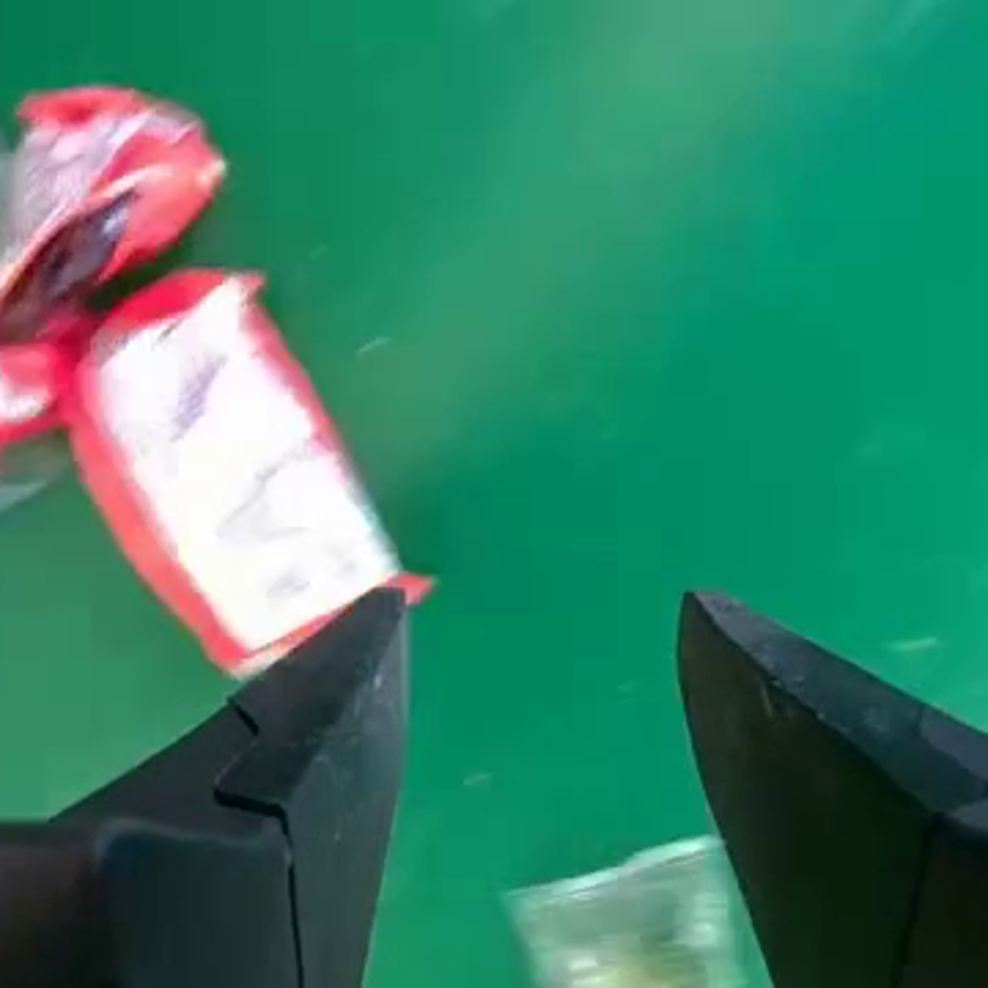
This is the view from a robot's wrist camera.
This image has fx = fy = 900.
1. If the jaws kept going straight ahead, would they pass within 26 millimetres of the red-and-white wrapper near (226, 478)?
Nope.
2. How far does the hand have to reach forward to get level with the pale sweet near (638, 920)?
Around 3.3 centimetres.
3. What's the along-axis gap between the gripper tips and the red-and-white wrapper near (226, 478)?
Around 4.7 centimetres.
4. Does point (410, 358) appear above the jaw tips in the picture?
Yep.
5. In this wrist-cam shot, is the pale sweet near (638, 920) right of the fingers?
Yep.
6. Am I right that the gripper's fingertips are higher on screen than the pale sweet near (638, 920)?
Yep.
